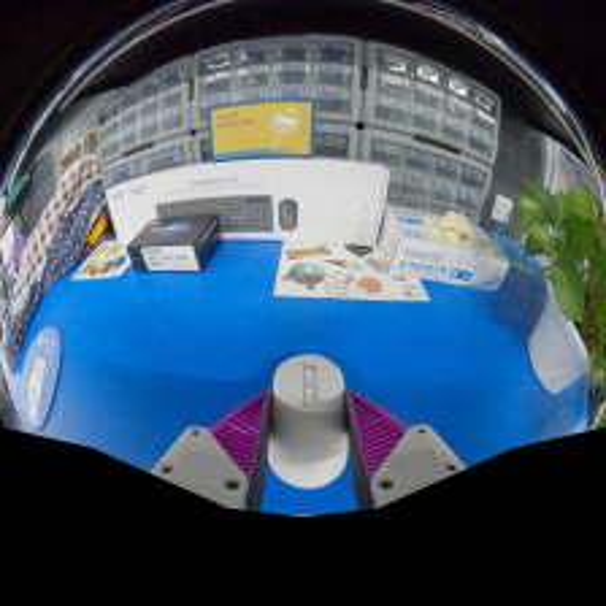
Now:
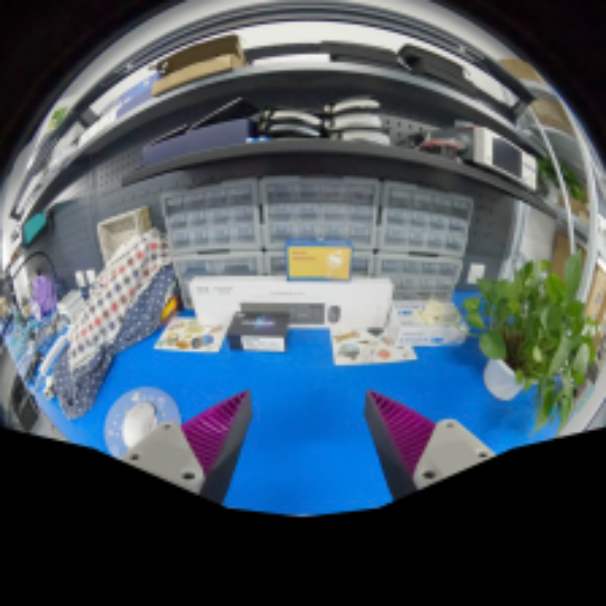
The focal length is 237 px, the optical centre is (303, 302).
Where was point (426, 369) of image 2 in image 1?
[441, 319]
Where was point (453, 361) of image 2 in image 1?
[484, 313]
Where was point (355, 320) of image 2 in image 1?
[325, 228]
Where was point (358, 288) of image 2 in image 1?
[327, 167]
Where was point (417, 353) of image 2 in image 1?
[429, 291]
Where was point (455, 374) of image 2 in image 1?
[491, 338]
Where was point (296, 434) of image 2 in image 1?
[168, 422]
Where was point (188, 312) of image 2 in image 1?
[118, 233]
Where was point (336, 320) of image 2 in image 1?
[293, 225]
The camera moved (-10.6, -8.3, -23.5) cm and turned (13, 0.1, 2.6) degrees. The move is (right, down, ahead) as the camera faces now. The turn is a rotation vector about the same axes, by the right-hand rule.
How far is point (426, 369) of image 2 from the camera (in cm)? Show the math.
In image 1: (441, 319)
Lens distortion: too large to triangulate
Depth by eye ~ 49.2 cm
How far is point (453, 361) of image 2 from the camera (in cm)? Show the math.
In image 1: (484, 313)
Lens distortion: too large to triangulate
Depth by eye ~ 50.2 cm
